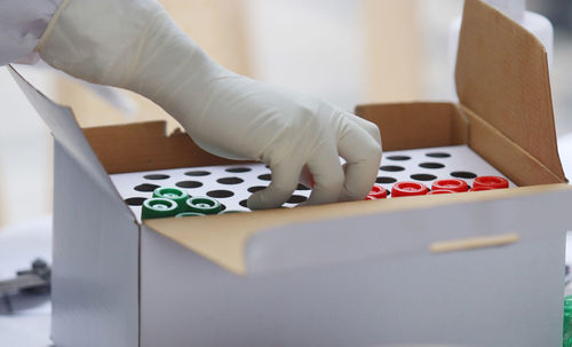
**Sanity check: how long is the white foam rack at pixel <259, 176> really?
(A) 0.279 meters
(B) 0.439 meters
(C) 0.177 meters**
(C)

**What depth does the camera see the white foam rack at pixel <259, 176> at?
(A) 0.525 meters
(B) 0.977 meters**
(A)

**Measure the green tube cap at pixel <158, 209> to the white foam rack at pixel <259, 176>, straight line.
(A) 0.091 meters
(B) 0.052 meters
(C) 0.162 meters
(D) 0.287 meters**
(A)

